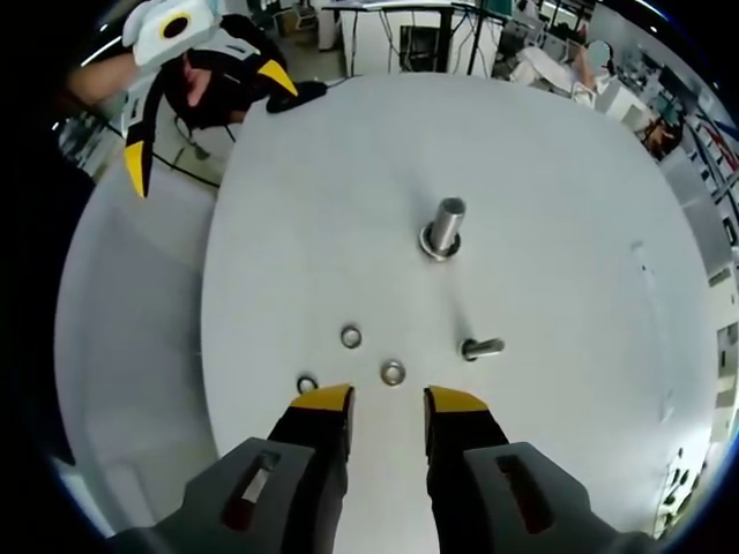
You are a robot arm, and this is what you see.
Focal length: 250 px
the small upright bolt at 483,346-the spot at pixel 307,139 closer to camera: The small upright bolt at 483,346
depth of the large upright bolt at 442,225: 6.6 inches
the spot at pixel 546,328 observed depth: 7.4 inches
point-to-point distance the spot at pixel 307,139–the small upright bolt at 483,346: 12.5 inches
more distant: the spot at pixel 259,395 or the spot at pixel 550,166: The spot at pixel 550,166
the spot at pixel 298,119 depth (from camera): 11.9 inches
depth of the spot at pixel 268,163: 10.6 inches
